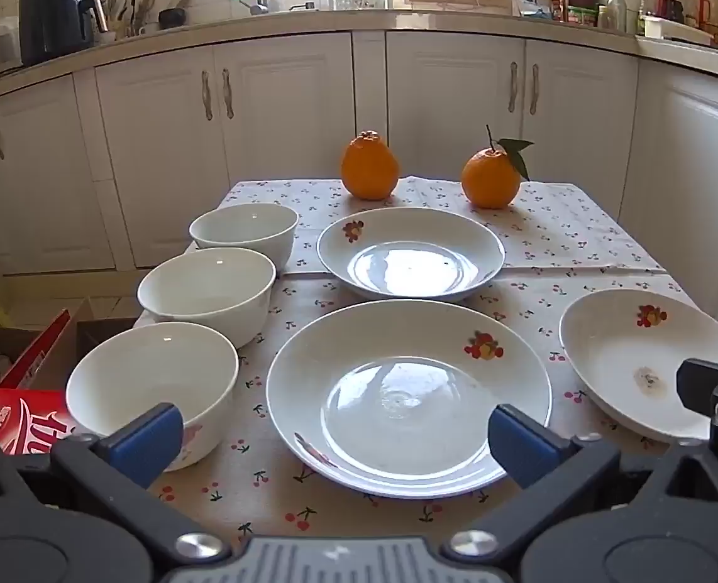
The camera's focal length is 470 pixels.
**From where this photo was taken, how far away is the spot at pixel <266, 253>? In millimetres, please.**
Estimated at 431 millimetres.

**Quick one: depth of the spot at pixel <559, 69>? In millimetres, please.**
Close to 1123 millimetres.

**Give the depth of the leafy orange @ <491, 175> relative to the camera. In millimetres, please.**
Estimated at 594 millimetres.

